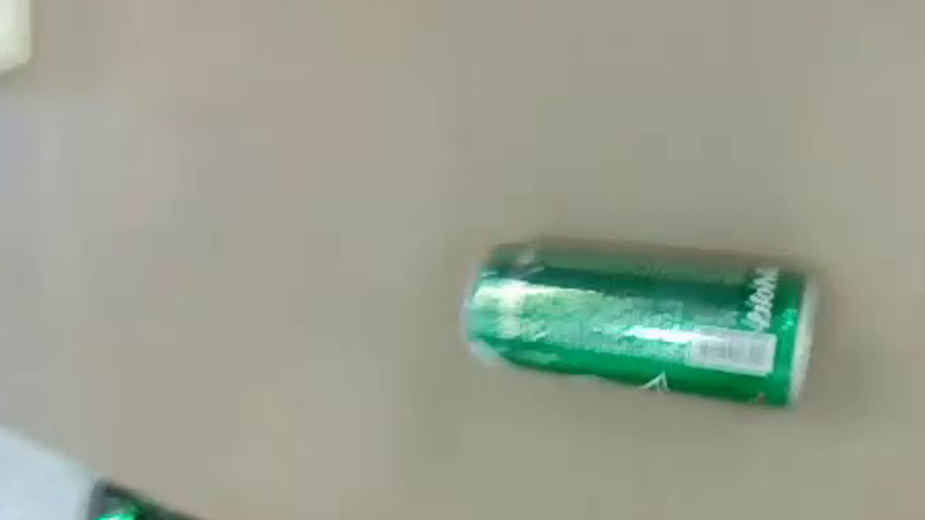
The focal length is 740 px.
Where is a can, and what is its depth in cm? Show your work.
Position in the image: (637, 322)
Opposite edges: (469, 290), (811, 339)
Span in the image = √((811 - 469)² + (339 - 290)²) = 345 px
True span ≈ 13.5 cm
Distance = focal length × true span / span in the image = 740 × 13.5 / 345 = 29.0 cm
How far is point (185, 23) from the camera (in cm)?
39.4
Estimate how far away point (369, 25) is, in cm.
34.1
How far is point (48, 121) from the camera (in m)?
0.480
